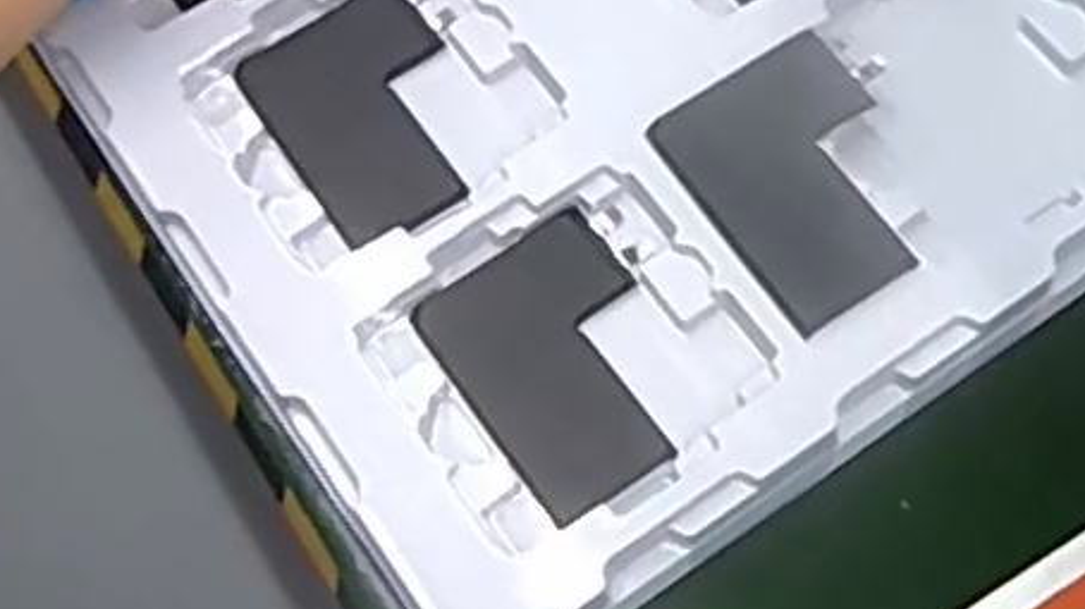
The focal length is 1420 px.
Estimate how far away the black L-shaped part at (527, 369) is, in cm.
38.8
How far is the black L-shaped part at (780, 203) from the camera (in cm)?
39.9
